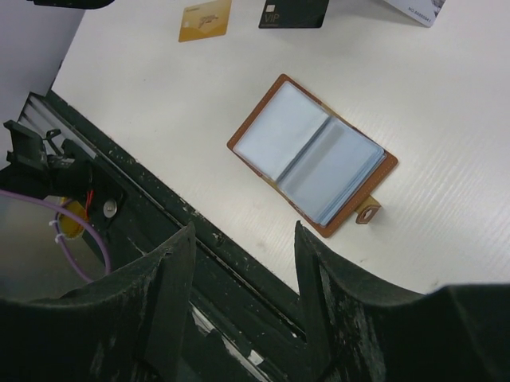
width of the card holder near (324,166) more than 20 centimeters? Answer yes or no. no
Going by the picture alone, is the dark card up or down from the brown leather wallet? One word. up
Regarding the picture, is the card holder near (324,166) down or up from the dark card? down
